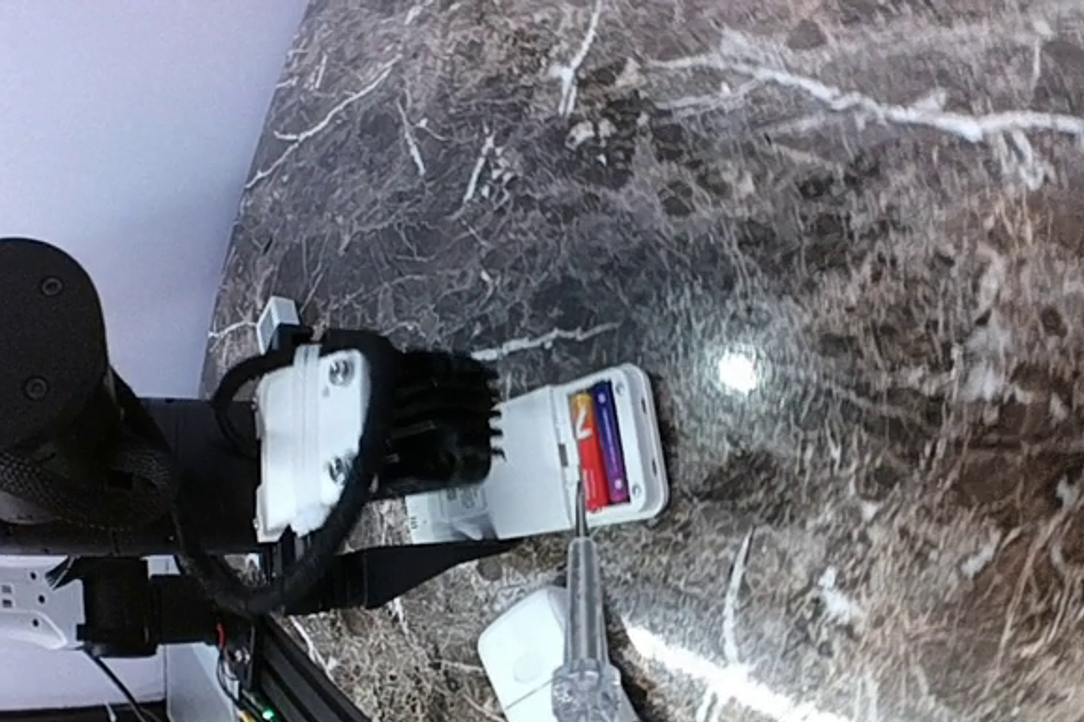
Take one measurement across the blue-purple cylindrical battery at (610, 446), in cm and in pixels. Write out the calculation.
Physical size ≈ 4.3 cm
Edges: (599, 383), (620, 501)
Size in the image = √((620 - 599)² + (501 - 383)²) = 120 px
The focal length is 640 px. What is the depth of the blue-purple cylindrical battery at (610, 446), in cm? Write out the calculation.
Distance = focal length × physical size / size in the image = 640 × 4.3 / 120 = 22.9 cm
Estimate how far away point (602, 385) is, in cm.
23.0
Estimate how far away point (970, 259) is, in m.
0.164
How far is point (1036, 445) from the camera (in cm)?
15.0
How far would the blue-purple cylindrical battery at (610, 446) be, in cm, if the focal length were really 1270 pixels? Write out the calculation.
Distance = focal length × physical size / size in the image = 1270 × 4.3 / 120 = 45.5 cm
